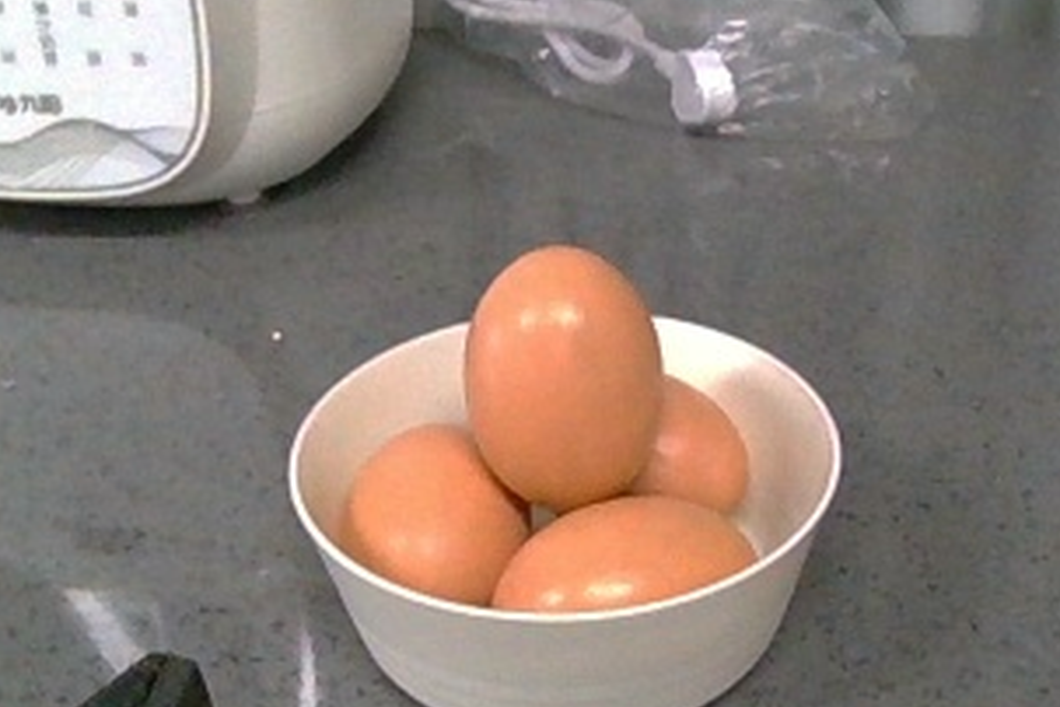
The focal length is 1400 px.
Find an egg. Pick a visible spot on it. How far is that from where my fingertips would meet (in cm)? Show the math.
Where the fingertips would meet: pixel (745, 694), depth: about 10.0 cm
Egg: pixel (557, 355), depth: about 28.2 cm
Forward = object depth - fingertip depth = 28.2 - 10.0 = 18.2 cm
Right of the fingertips: about -2.4 cm
Down from the fingertips: about -2.8 cm
Total distance = sqrt(forward^2 + right^2 + down^2) = sqrt(18.2^2 + (-2.4)^2 + (-2.8)^2) = 18.6 cm
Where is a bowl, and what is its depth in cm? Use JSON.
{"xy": [620, 670], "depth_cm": 26.9}
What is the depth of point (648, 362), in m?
0.294
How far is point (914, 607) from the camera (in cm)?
32.7
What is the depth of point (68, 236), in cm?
51.2
